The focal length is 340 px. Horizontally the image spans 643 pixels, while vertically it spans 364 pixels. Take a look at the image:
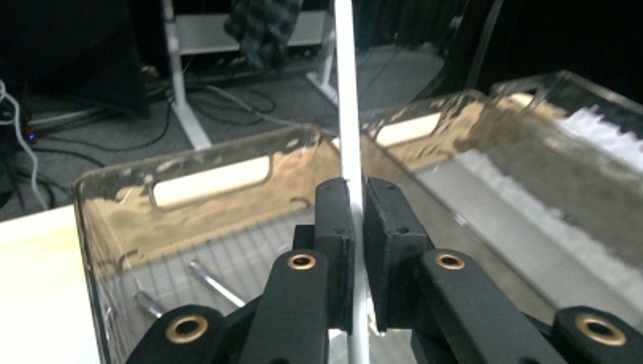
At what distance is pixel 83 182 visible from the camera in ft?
0.61

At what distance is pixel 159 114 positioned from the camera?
1522mm

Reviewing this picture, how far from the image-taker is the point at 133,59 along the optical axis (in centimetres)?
114.0

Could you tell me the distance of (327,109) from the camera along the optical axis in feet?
5.54

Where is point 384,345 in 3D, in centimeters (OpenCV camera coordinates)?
(4.0, 10.4, 21.5)

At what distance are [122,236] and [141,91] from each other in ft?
3.86

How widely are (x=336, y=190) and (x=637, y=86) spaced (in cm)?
101.3

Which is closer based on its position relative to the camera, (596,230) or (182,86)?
(596,230)

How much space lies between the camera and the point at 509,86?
38.5 centimetres

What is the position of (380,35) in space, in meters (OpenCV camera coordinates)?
(0.392, -0.966, 2.262)

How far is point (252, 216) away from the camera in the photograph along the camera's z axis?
275 millimetres

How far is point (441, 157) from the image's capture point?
377 mm

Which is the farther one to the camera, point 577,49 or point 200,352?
point 577,49

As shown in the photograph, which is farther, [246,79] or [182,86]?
[246,79]

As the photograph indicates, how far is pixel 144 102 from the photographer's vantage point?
49.71 inches

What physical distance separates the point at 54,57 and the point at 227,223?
1.31 metres

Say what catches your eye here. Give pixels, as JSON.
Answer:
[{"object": "thin white plastic stick", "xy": [347, 138]}]

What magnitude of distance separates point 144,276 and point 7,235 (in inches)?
4.34
